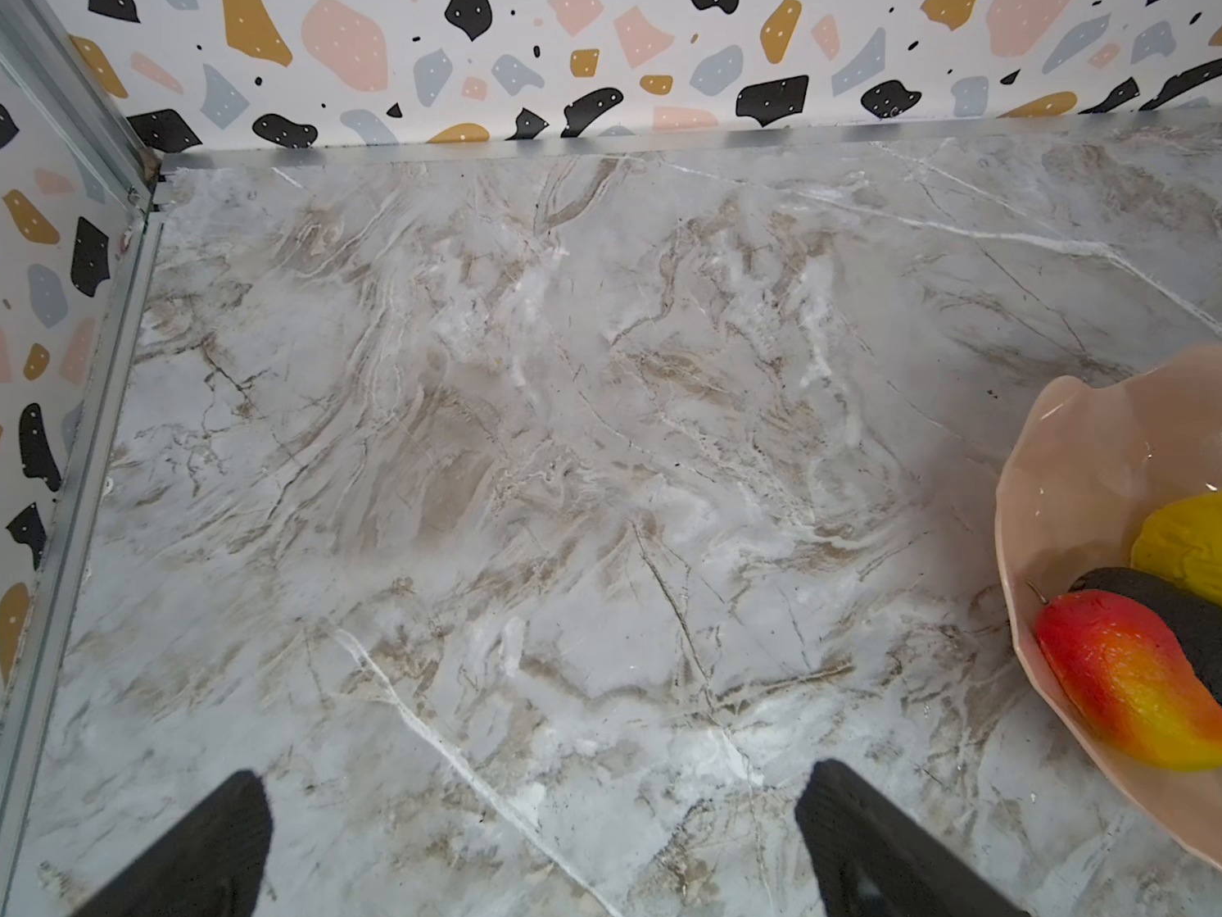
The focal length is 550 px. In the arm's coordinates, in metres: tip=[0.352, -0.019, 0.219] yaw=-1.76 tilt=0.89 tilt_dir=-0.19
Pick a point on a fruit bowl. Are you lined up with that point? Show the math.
Fruit bowl: pixel (1142, 443)
Where the gripper would land if it went straight down: (533, 765)
Gap right in the image ≈ 0.345 m
Gap up in the image ≈ 0.150 m
Image right, in the arm's axes = (cos(yaw), sin(yaw)) = (cos(-1.76), sin(-1.76)) = (-0.188, -0.982)
Image up, in the arm's axes = (-sin(yaw), cos(yaw)) = (0.982, -0.188)
Move = gap right * image right + gap up * image up = 0.345 * (-0.188, -0.982) + 0.150 * (0.982, -0.188) = (0.082, -0.367) m
New position = tip + move = (0.352, -0.019) + (0.082, -0.367) = (0.434, -0.386) m
Length of the move = sqrt(0.082^2 + (-0.367)^2) = 0.376 m
Lined up (within 0.02 m)? 0.376 >= 0.02, so no
